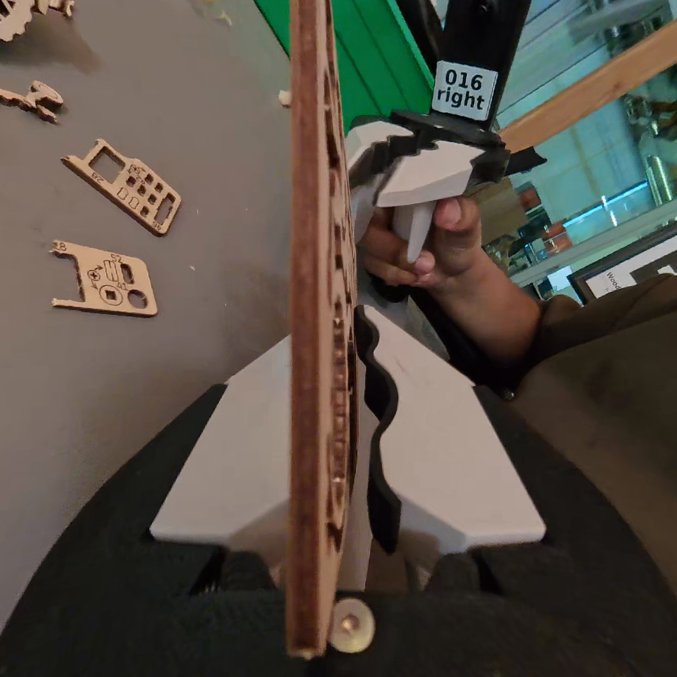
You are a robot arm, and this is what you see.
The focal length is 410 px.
Please report the distance between the lens and point (36,2). Use metres.
about 0.14 meters

Of the two, point (247,494) and point (662,35), which is closest to the camera?
point (247,494)

How far is point (55,604) away from point (438,164) in metres?
about 0.19 meters

Point (392,368) is how far from the camera in metres?
about 0.10 meters

is point (277,68) closer than 0.2 meters to the camera
True or false?
false

